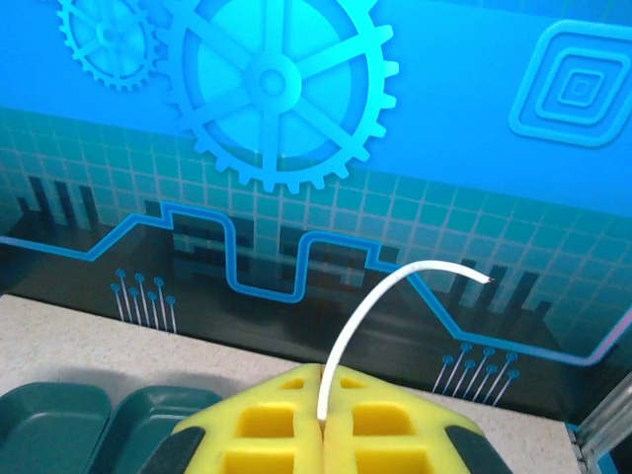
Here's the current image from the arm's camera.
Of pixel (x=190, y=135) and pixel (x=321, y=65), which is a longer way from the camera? Pixel (x=190, y=135)
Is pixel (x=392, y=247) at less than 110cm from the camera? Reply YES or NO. YES
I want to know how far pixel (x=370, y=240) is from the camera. About 55.2cm
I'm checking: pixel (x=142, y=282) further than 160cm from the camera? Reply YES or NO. NO
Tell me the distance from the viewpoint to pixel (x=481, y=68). About 40.4cm
